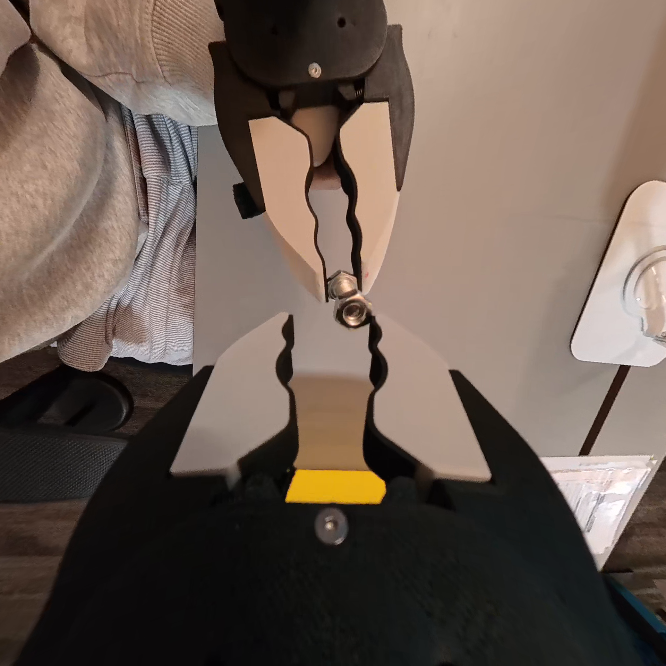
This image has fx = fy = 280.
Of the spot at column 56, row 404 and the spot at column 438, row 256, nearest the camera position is the spot at column 438, row 256.
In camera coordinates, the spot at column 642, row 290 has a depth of 359 mm.
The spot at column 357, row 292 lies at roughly 131 mm from the camera.
